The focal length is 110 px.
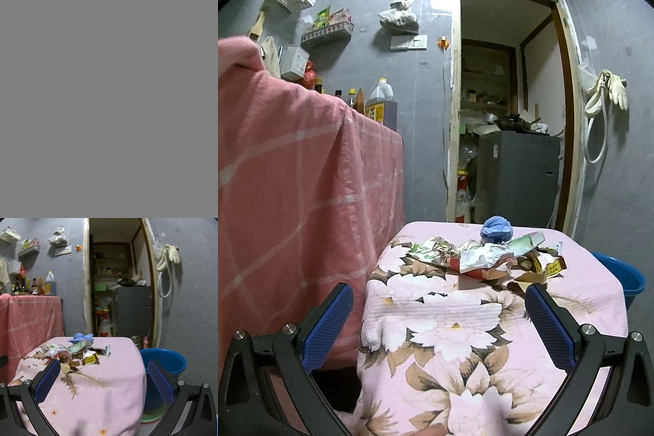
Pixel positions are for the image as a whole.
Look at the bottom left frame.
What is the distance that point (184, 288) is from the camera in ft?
2.242

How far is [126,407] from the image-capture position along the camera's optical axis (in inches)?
7.19

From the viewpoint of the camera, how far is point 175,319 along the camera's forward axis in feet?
2.854

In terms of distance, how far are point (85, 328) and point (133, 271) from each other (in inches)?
68.06

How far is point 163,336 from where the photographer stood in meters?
1.055

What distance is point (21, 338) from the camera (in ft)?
1.079

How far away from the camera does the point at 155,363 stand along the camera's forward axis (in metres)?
0.096

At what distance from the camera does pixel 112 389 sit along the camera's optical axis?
0.730 feet

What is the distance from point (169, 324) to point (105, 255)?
6.554ft

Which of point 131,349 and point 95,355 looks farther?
point 131,349

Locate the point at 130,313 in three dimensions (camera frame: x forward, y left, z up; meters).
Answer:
(1.364, -0.285, 0.185)

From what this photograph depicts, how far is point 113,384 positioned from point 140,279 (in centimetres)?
177.8

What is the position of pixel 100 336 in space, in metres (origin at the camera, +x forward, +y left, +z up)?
(1.943, 0.155, -0.171)

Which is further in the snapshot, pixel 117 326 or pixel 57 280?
pixel 117 326

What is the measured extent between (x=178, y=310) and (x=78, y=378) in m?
0.974

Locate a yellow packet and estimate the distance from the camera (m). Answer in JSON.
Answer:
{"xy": [89, 359], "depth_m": 0.307}

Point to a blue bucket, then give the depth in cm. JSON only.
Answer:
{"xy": [163, 362], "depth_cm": 52.5}

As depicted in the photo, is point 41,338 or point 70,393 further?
point 41,338

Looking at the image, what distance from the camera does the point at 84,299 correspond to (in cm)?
92.8
